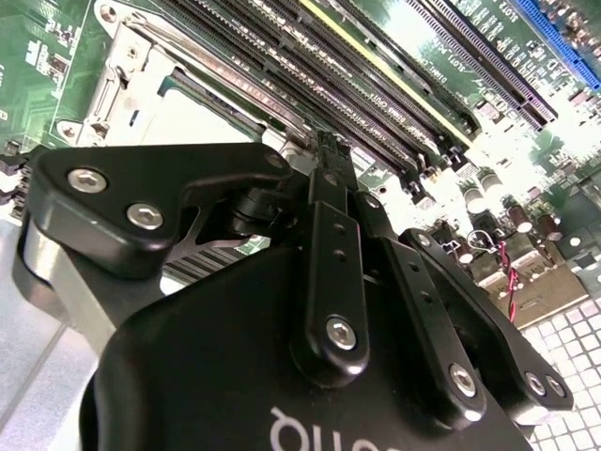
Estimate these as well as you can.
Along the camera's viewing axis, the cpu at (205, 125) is 14.8 cm out.
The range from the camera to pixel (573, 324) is 15.5 cm.
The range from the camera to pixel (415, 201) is 15.2 cm.
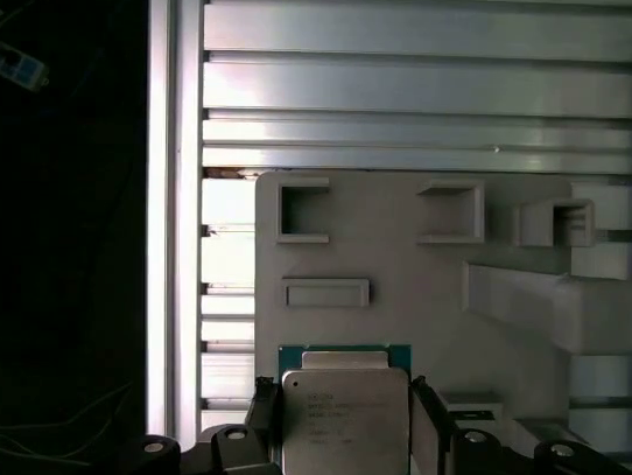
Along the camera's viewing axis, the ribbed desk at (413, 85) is 32.1 cm out.
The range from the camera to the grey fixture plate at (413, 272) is 31.2 cm.
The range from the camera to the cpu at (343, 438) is 14.9 cm.
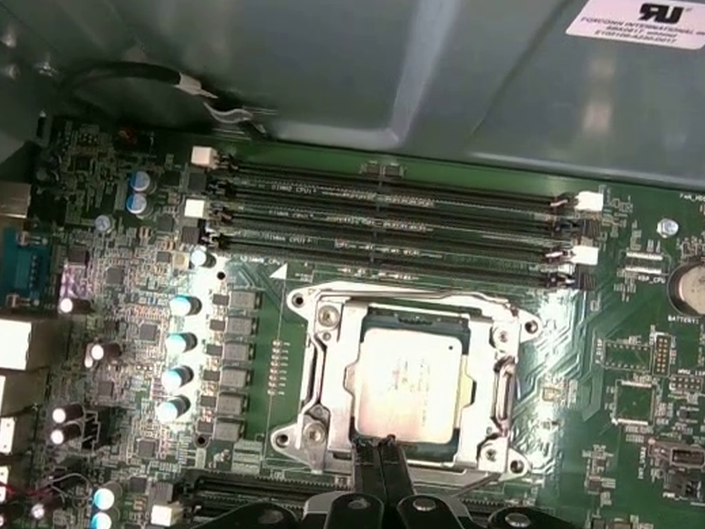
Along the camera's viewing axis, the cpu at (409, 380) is 20.9 cm out.
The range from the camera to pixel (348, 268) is 22.0 cm.
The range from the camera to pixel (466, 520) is 11.3 cm.
